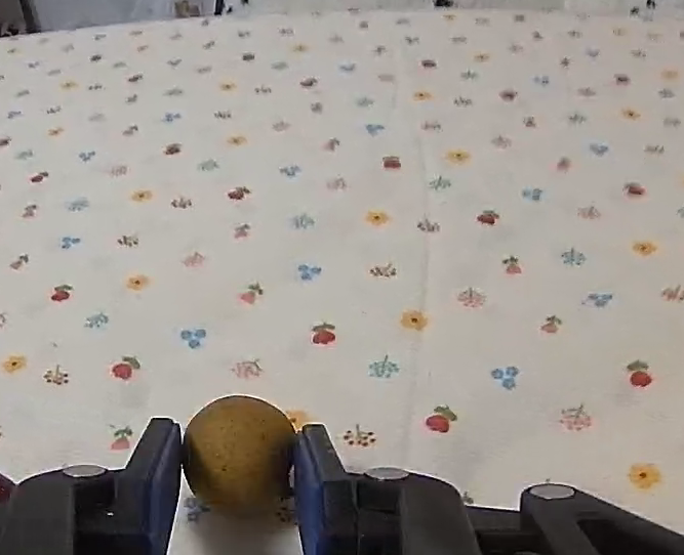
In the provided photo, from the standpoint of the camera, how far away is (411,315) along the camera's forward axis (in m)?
0.22

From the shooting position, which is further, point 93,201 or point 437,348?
point 93,201

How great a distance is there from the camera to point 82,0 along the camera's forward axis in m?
1.68

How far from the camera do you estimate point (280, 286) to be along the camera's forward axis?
0.760ft

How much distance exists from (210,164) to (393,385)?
0.430 ft

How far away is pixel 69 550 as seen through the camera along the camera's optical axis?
0.244ft

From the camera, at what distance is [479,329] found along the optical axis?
21.2 cm

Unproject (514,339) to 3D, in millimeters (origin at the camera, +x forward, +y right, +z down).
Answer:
(207, 48, 17)

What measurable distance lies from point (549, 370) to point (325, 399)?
6.0cm

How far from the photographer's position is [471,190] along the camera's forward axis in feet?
0.85

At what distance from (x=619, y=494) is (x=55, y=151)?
25.7 cm

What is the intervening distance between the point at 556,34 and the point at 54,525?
0.34 m

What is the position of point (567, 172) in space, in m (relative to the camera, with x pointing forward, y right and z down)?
(0.265, 0.081, -0.037)

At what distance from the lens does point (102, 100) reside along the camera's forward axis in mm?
342

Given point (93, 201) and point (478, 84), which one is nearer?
point (93, 201)

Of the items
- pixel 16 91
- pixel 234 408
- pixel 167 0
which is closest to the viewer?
pixel 234 408

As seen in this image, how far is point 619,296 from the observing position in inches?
8.48

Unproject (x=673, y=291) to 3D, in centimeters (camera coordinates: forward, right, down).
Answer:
(21.5, 10.0, 0.5)

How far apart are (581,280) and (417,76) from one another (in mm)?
145

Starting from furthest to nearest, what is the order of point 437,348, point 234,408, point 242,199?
point 242,199 → point 437,348 → point 234,408

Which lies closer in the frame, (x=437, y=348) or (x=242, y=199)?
(x=437, y=348)

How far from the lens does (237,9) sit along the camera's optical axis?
0.66 metres
